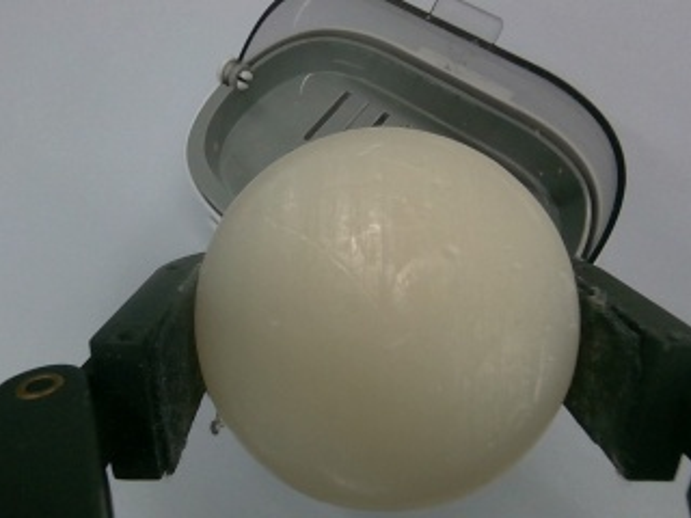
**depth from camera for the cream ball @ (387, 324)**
6.9 cm

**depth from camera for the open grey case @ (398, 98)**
16.4 cm

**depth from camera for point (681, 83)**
17.8 cm

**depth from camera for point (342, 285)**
7.0 cm

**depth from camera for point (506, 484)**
15.9 cm

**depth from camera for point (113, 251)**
20.0 cm

